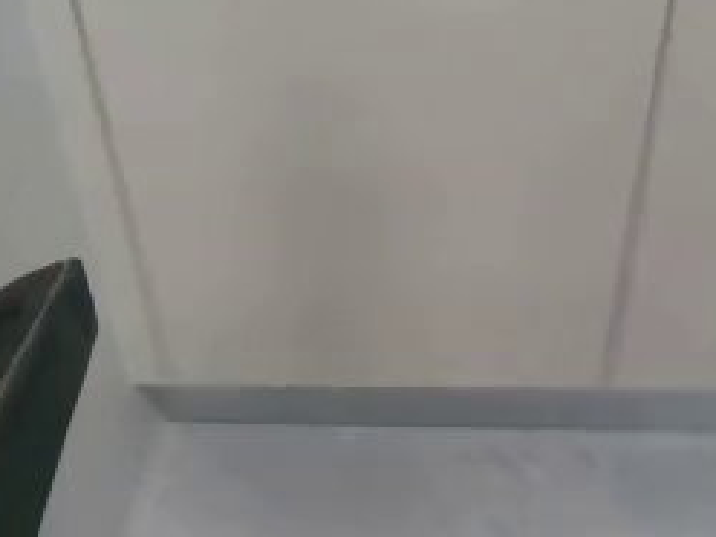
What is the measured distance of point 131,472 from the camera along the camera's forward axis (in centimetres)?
81.9

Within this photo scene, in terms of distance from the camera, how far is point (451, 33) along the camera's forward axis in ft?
1.83

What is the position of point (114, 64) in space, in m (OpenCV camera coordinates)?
(-0.147, -0.123, 0.585)

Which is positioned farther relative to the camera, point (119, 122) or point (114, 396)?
point (114, 396)

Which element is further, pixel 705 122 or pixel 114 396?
pixel 114 396

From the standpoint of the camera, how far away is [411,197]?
0.63m

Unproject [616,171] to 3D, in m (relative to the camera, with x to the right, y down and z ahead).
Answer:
(0.166, -0.062, 0.610)

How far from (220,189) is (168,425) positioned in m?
0.33

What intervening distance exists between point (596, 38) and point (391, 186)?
15.7 cm

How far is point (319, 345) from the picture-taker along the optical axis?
28.09 inches

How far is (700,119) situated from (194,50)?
31.0cm

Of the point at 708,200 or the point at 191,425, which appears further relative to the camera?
the point at 191,425

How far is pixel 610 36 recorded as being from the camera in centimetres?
55.4

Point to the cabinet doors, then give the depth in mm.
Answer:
[379,59], 571 mm

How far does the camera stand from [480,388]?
2.448 ft

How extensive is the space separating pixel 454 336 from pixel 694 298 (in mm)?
173

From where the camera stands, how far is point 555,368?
0.72m

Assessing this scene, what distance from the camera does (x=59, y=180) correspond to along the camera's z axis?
61.0cm
